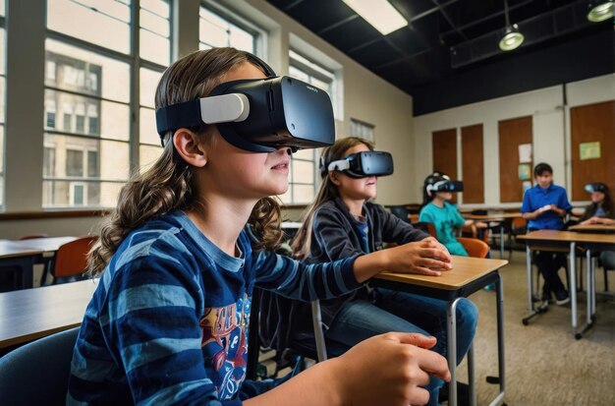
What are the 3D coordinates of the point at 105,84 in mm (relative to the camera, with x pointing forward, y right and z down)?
(3621, -2240, -1319)

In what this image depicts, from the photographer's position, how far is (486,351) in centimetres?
213

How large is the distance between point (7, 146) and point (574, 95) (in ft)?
28.4

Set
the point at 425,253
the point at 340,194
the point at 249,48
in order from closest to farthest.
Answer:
the point at 425,253, the point at 340,194, the point at 249,48

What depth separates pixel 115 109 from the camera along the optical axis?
12.0 ft

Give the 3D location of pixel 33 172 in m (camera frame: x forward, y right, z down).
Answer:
(3.04, -2.55, -0.28)

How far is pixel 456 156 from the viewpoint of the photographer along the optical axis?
793 centimetres

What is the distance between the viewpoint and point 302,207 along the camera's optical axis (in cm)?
586

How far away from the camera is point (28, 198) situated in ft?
9.87

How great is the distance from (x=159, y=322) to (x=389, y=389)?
1.04 ft

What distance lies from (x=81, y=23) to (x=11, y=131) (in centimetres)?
137

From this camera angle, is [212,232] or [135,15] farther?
[135,15]

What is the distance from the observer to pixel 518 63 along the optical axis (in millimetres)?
6883

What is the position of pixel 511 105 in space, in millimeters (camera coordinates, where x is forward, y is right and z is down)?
(7102, 4437, -2117)

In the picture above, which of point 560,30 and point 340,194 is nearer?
point 340,194

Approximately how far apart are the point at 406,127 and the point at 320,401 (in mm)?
8813

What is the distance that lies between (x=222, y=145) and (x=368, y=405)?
0.48 meters

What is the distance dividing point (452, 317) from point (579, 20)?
6314mm

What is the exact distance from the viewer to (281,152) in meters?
0.67

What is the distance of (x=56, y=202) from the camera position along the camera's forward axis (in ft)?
10.8

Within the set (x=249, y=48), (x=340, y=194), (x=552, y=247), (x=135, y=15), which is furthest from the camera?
(x=249, y=48)

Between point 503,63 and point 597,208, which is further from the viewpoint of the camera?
point 503,63

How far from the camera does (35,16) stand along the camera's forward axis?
3053 mm
